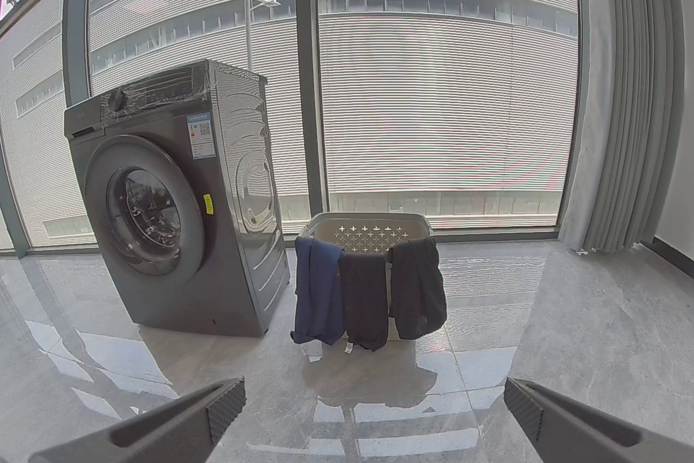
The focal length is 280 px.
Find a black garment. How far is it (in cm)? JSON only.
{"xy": [365, 298], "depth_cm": 73.9}
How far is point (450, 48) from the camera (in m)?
1.161
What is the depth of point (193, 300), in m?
0.797
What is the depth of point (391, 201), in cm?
149.8
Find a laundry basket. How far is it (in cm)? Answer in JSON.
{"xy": [358, 232], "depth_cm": 95.8}
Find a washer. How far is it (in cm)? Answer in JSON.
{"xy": [172, 149], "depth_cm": 59.6}
